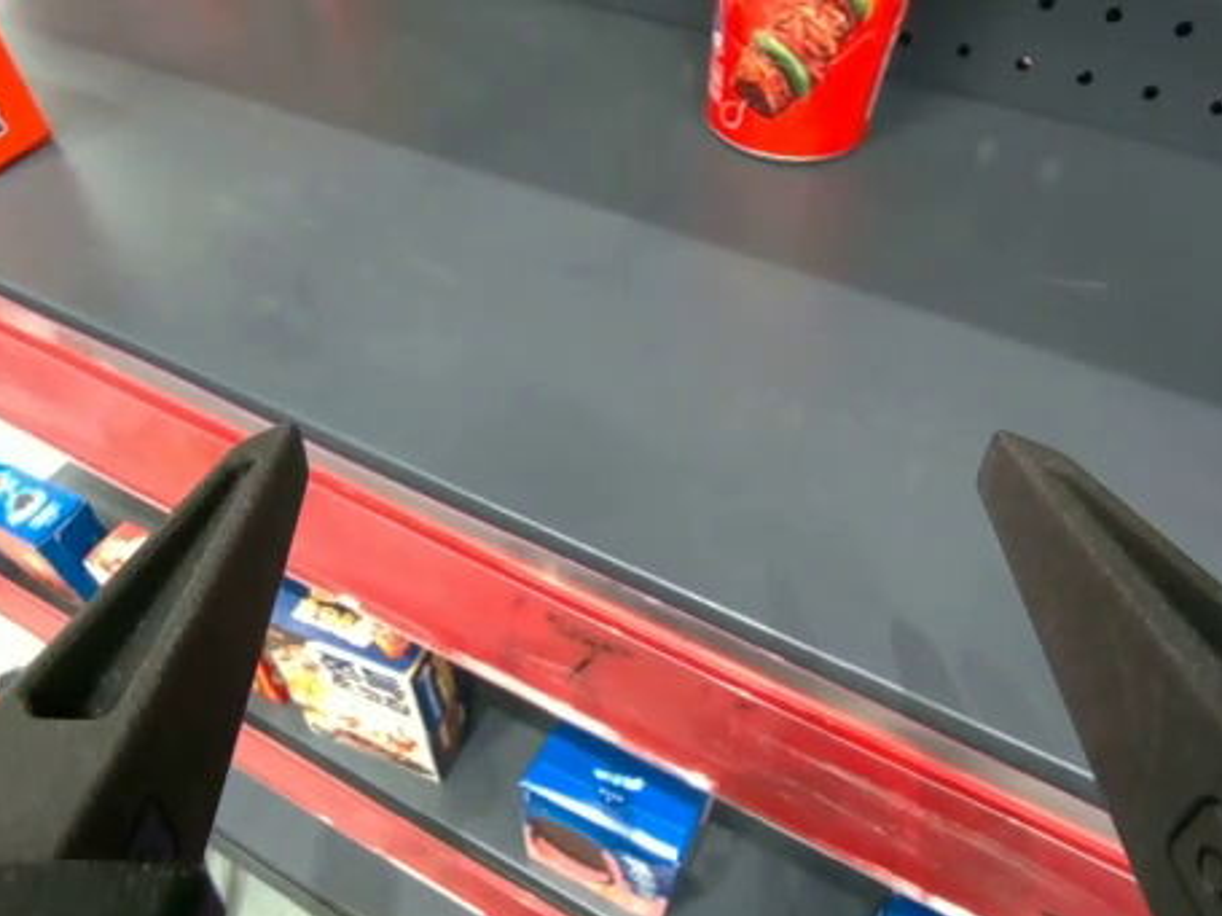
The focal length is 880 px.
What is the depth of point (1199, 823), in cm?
8.1
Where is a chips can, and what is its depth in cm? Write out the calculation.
Pixel: (796, 49)
Endpoints: (710, 80), (879, 80)
Span in pixels = 879 - 710 = 169 px
True span ≈ 6.9 cm
Depth = focal length * true span / span in pixels = 880 * 6.9 / 169 = 35.9 cm
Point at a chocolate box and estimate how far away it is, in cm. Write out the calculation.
Pixel: (611, 809)
Endpoints: (522, 779), (686, 860)
Span in pixels = sqrt((686 - 522)^2 + (860 - 779)^2) = 183 px
True span ≈ 10.0 cm
Depth = focal length * true span / span in pixels = 880 * 10.0 / 183 = 48.1 cm
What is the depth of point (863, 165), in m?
0.388
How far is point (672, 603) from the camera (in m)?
0.255
